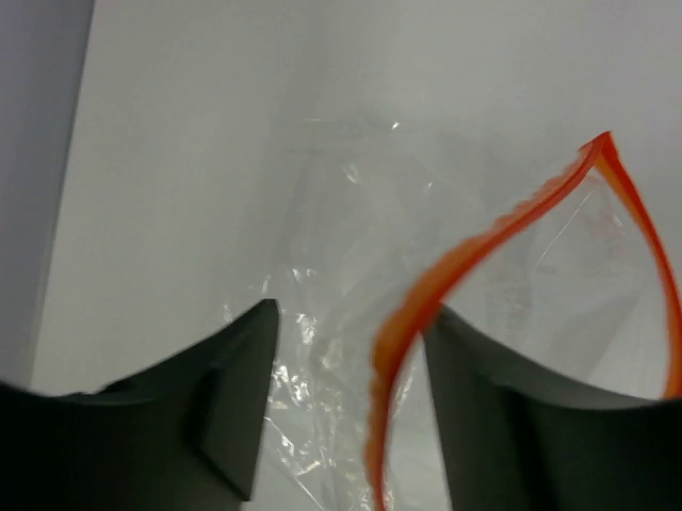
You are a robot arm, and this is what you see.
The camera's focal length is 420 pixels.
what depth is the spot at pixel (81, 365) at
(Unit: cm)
Approximately 39.6 cm
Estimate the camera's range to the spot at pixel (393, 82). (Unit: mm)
Approximately 306 mm
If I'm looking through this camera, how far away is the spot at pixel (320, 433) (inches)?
Approximately 12.1 in
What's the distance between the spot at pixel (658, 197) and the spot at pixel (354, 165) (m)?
Approximately 0.194 m
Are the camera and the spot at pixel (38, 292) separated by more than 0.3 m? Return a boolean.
True
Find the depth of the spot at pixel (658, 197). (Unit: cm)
Approximately 24.4 cm
